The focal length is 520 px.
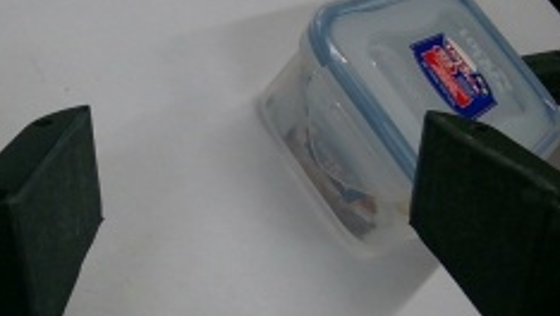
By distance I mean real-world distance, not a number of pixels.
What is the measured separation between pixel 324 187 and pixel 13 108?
0.378 feet

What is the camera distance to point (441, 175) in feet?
0.35

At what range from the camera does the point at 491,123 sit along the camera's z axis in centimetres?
20.9

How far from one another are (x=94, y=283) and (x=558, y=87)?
9.62 inches

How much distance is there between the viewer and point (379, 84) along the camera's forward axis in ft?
0.59

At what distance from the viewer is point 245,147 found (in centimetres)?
20.4

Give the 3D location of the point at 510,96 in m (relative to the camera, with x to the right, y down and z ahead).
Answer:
(0.096, -0.026, 0.231)

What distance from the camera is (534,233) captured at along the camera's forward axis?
82 millimetres

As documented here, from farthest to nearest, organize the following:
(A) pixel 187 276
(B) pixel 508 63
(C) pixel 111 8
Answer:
(B) pixel 508 63 > (C) pixel 111 8 > (A) pixel 187 276

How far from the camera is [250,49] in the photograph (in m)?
0.23

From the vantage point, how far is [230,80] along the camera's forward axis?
217 millimetres

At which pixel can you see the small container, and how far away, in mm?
[410, 106], 184 mm

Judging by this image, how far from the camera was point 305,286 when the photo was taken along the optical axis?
187 mm

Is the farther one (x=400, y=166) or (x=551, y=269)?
(x=400, y=166)

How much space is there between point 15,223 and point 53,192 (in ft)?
0.05

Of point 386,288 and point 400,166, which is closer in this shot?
point 400,166

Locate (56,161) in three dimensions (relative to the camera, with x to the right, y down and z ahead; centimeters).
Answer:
(-3.7, 0.1, 8.2)

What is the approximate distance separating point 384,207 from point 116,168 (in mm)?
93
